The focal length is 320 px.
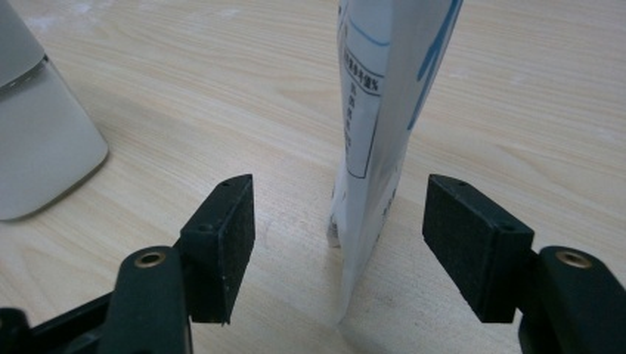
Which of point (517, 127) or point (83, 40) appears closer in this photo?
point (517, 127)

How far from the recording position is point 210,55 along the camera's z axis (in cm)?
28.5

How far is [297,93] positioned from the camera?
243 mm

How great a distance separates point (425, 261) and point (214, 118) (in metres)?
0.165

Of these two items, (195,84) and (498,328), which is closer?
(498,328)

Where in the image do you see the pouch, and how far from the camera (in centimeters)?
(377, 133), 6.4 centimeters

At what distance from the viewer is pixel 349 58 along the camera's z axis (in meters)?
0.061

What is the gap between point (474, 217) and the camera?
7.8 cm

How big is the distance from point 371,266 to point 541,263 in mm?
93

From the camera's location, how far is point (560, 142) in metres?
0.205

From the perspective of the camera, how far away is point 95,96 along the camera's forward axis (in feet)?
0.811

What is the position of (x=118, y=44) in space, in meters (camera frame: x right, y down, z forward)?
(-0.184, -0.125, 0.302)

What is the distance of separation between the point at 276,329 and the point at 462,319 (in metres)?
0.080

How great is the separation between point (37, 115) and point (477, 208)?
196 millimetres

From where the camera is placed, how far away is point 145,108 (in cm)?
23.7

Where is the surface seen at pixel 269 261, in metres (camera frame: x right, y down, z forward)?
(-0.021, 0.042, 0.157)

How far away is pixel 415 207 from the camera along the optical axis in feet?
0.576

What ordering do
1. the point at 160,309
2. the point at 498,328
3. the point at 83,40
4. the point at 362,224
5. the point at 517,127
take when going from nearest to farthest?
the point at 160,309, the point at 362,224, the point at 498,328, the point at 517,127, the point at 83,40
